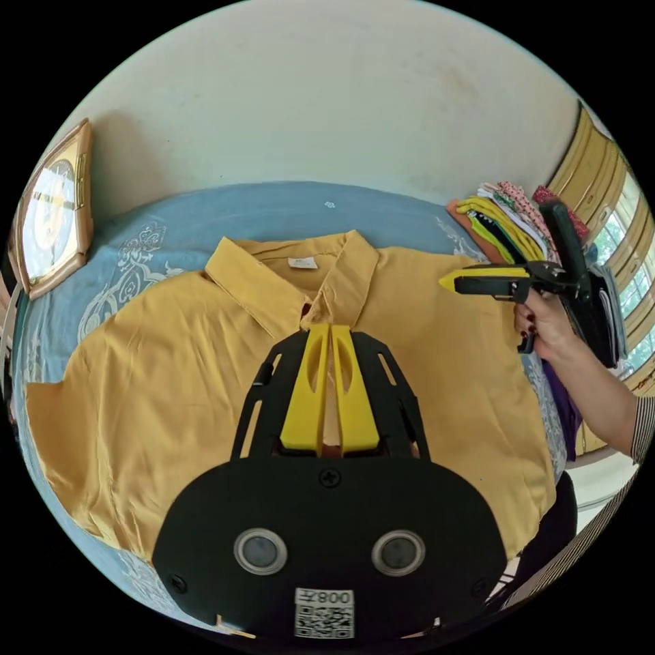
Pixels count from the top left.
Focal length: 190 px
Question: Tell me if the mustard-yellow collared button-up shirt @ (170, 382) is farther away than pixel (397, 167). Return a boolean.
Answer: false

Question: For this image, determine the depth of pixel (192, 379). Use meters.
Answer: 0.203 m

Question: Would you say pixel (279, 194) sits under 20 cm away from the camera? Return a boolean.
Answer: false

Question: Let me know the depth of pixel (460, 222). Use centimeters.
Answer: 65.3 cm

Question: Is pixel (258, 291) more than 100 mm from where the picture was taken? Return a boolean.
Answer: true

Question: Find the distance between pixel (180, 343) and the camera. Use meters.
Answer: 0.216 m

